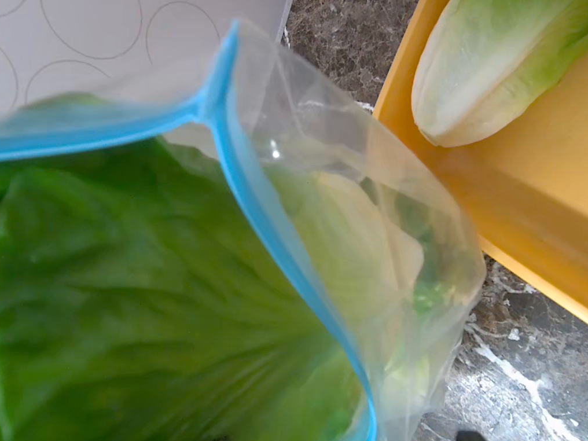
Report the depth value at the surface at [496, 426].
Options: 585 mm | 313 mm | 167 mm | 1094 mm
313 mm
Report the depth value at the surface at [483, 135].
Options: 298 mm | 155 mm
298 mm
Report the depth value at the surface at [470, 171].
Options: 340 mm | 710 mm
340 mm
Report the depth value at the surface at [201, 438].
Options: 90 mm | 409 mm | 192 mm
90 mm
